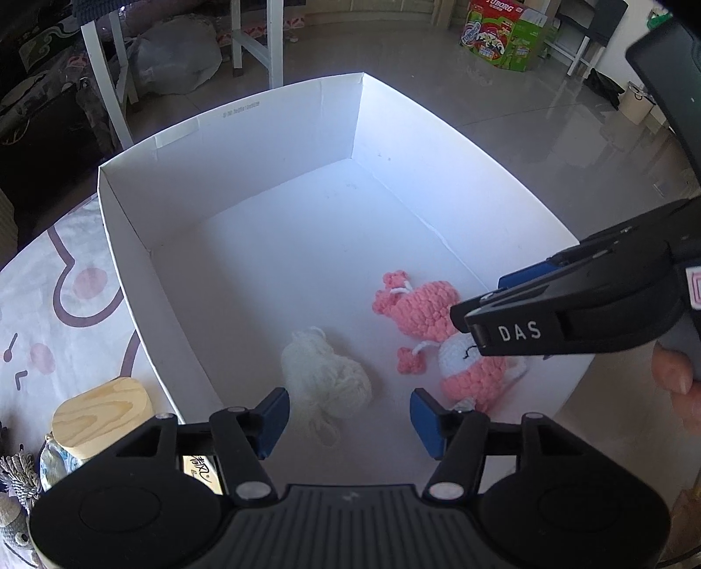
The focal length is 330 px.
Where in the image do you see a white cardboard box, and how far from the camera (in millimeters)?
[262,145], 268 millimeters

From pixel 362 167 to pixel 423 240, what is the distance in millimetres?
120

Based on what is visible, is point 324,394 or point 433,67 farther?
point 433,67

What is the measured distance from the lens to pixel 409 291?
248mm

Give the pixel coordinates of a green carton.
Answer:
(503,34)

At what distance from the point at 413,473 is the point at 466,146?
258mm

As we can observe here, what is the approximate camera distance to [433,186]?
0.283m

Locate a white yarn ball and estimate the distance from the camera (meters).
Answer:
[324,376], 0.203 meters

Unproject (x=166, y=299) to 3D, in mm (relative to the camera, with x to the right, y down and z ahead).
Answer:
(-160, -18, 254)

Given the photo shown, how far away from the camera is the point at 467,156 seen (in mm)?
230

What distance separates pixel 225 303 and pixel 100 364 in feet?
0.436

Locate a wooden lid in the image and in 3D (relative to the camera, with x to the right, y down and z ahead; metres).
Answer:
(101, 412), at (-0.184, 0.069, 0.184)

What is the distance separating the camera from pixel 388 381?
250 mm

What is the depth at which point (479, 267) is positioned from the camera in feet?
0.963

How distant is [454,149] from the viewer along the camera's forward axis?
0.236 meters

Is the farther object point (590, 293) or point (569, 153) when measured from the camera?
point (569, 153)

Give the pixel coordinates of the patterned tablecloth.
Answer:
(52, 306)

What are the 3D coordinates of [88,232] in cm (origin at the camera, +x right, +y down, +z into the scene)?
(-30.3, -10.1, 28.0)

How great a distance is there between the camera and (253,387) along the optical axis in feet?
0.777

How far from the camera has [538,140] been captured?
760mm

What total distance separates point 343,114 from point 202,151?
151mm
